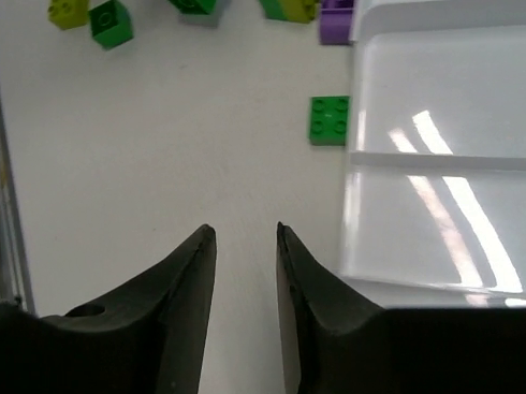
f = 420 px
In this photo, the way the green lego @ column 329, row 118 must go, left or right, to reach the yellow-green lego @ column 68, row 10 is left.
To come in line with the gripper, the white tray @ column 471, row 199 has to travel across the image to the left.
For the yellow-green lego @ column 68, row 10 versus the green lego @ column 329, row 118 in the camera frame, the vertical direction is up.
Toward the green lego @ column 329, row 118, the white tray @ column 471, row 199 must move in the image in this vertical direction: up.
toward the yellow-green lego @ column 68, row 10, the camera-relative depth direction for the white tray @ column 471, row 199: farther
